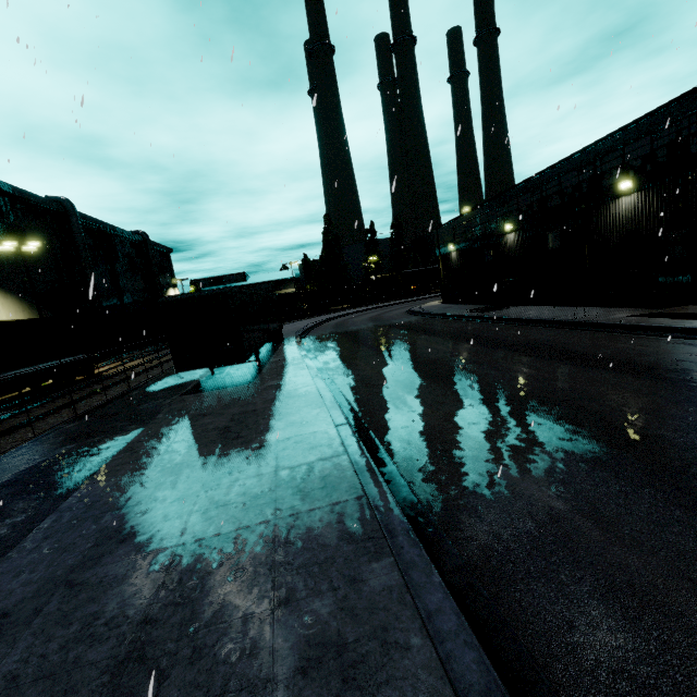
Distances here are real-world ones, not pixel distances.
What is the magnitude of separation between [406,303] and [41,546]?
2077 inches

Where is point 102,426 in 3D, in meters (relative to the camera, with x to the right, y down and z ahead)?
(-8.39, 2.66, 11.91)

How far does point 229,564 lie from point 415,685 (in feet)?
7.75

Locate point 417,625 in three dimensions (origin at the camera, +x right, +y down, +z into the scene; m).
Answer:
(0.58, 2.31, 2.91)

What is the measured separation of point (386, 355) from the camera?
15.9 meters

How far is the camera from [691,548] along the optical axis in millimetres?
3516

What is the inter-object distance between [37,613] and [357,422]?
580 centimetres

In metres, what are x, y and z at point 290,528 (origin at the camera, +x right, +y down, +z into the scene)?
(-0.74, 2.28, 4.42)

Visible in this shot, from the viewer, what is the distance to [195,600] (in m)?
3.54

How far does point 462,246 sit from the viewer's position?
3167 centimetres

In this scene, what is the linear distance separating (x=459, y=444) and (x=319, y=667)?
14.5ft

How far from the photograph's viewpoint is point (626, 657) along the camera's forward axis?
8.77 ft

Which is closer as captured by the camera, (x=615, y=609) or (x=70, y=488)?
(x=615, y=609)

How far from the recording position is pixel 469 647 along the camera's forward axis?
2.65 meters

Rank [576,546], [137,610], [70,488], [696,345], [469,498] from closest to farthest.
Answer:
[137,610] → [576,546] → [469,498] → [70,488] → [696,345]

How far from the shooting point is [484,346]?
47.2 ft

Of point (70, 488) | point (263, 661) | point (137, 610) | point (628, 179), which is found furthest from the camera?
point (628, 179)

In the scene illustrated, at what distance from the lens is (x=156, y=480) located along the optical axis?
639 centimetres

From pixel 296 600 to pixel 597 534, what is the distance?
10.9 feet

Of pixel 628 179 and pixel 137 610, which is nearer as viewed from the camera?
pixel 137 610

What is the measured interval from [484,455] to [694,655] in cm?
335

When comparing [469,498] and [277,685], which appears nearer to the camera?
[277,685]

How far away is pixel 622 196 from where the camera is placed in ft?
52.0
